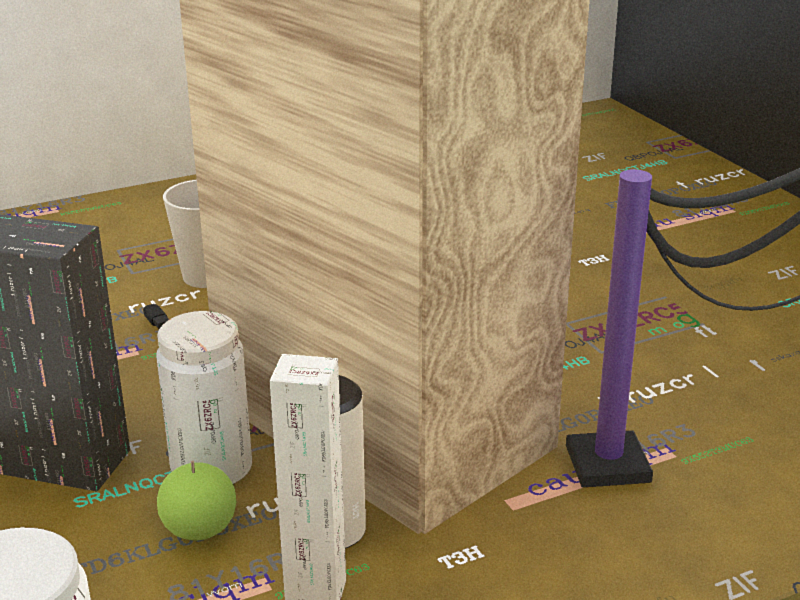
[request] How far does the plug located at column 155, row 315 lie from the point of view of this shot? Use m. Leave out the unit.
[reply] 1.226
[request] How far off is the jar located at column 204, row 392 from the spot at column 666, row 387? Use m. Leave out the unit.
[reply] 0.443
[request] What's the distance to the spot at column 205, row 361 from the camera position? Use m. Leave out the unit.
[reply] 0.932
[request] From the box located at column 309, row 476, how far is the plug located at column 155, row 315? Use m. Leave out the unit.
[reply] 0.464
[request] Estimate depth: the jar located at column 204, row 392. Use m. Leave out the unit.
[reply] 0.942
[request] Tell me how far into the scene the spot at column 192, row 309 sits, measured from the camera. Use m. Leave out the unit.
[reply] 1.261
[request] How far is the spot at column 706, row 105 from where the picture was taken? Use m. Leave out the unit.
[reply] 1.620
